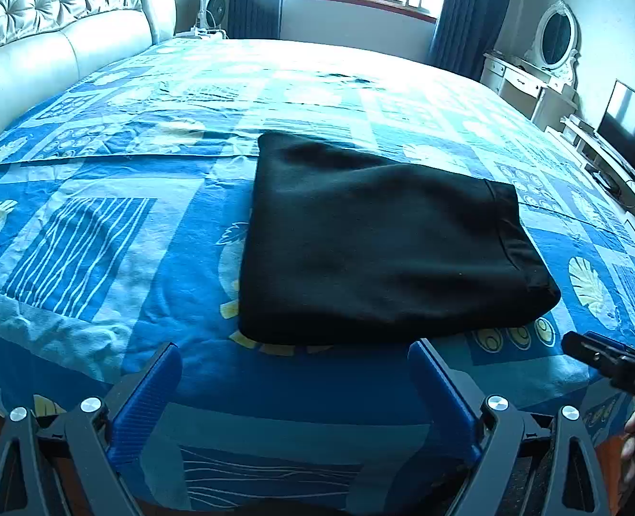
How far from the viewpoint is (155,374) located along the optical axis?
8.5 cm

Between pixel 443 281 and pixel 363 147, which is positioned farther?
pixel 363 147

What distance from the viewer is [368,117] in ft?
1.703

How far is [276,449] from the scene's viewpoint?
156 millimetres

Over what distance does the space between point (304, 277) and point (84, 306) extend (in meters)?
0.185

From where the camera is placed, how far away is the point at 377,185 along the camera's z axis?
26.3 cm

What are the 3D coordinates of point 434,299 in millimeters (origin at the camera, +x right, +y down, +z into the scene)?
(85, 30, 202)

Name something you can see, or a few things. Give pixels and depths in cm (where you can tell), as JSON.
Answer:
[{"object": "small fan", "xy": [212, 13]}, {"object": "padded beige headboard", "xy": [9, 49]}, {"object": "blue patterned bed sheet", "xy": [103, 250], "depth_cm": 22.9}, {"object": "oval mirror", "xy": [548, 58]}]

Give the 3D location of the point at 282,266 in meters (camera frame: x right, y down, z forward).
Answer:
(-0.022, 0.006, 0.187)

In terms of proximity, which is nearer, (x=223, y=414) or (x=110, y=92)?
(x=223, y=414)

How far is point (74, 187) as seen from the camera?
288 mm

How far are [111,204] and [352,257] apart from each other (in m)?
0.272

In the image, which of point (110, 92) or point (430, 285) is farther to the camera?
point (110, 92)

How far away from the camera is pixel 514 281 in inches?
8.74

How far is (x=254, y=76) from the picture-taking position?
0.649 metres

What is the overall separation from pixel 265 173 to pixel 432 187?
0.163 metres

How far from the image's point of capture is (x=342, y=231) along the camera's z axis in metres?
0.219

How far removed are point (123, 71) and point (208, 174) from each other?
887 mm
